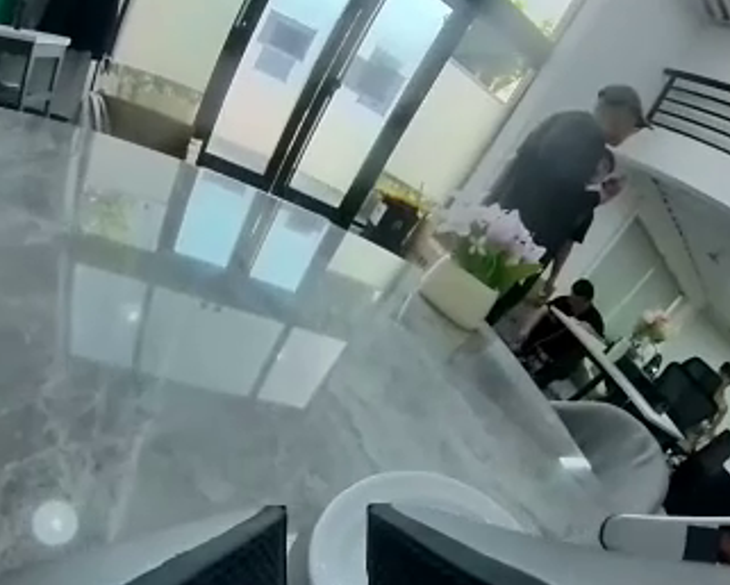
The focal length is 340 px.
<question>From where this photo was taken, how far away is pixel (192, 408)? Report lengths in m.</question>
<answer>around 0.17 metres</answer>
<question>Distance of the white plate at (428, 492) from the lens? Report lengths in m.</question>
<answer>around 0.20 metres</answer>
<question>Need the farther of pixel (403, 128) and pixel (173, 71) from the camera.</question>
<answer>pixel (403, 128)</answer>
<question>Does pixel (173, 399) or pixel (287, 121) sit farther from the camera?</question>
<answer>pixel (287, 121)</answer>
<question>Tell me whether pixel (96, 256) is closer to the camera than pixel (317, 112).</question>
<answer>yes</answer>
